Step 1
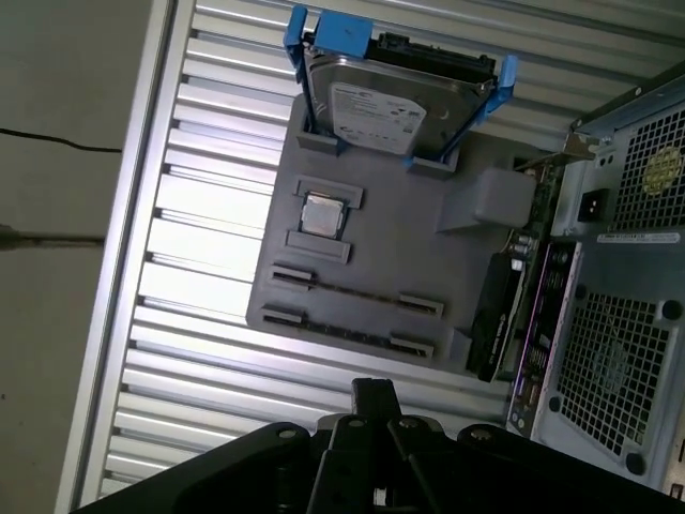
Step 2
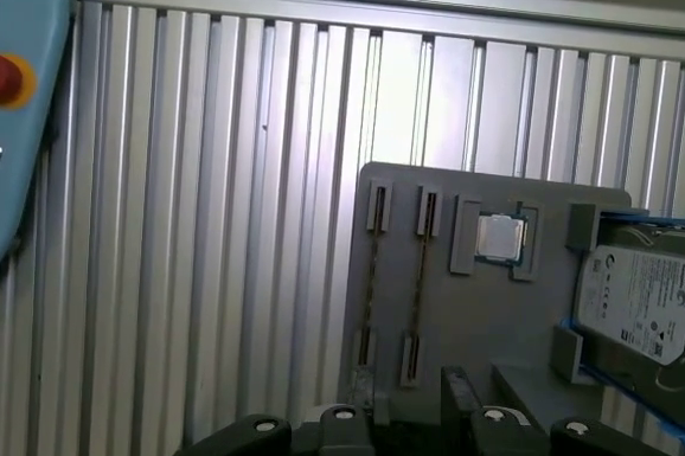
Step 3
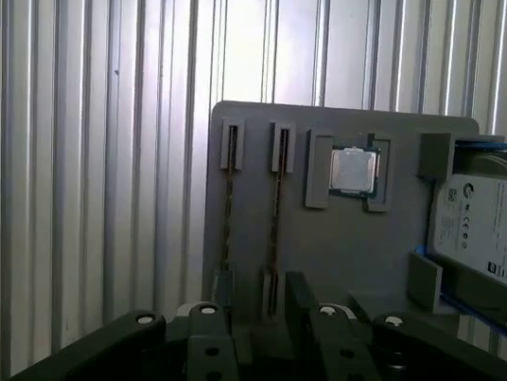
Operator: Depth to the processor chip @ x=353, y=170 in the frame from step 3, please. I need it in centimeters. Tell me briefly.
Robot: I'd say 27.5 cm.
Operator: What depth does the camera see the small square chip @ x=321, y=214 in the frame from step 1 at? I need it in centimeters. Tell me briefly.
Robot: Close to 35.3 cm.
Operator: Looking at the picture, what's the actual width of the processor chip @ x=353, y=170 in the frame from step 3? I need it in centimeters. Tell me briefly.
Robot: Somewhere near 3.2 cm.
